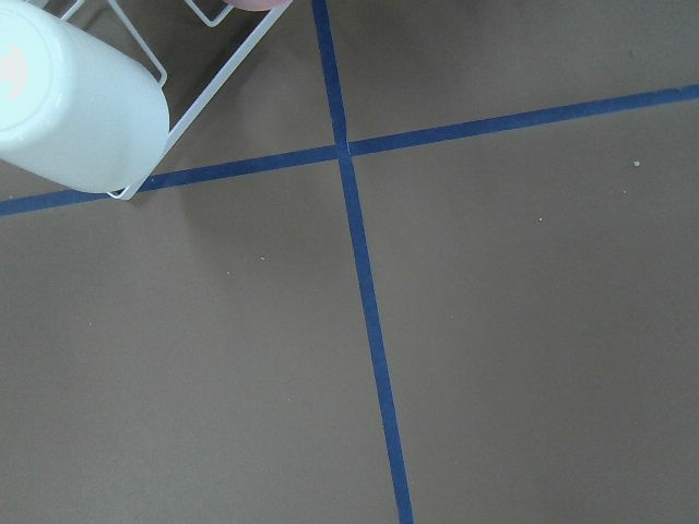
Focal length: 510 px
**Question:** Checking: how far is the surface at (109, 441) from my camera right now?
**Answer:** It's about 0.357m away.

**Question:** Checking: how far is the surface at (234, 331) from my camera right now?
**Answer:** It's about 0.355m away.

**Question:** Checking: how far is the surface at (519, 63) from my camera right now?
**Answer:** It's about 0.349m away.

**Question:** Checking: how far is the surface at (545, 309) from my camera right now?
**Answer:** It's about 0.355m away.

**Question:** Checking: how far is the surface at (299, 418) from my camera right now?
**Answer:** It's about 0.357m away.

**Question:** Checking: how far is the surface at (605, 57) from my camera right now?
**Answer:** It's about 0.349m away.

